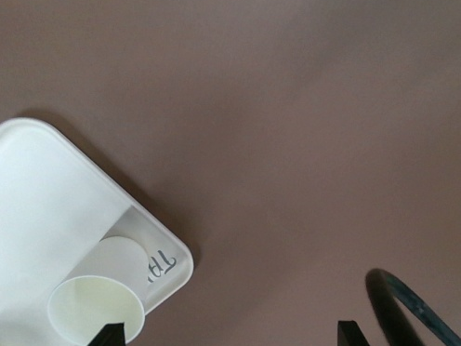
(1) how far do the fingers have to go forward to get to the cup at pixel (102, 291)
(in inches)
Solution: 5.7
(2) Tell me if the cup at pixel (102, 291) is further right than the fingers.
Solution: No.
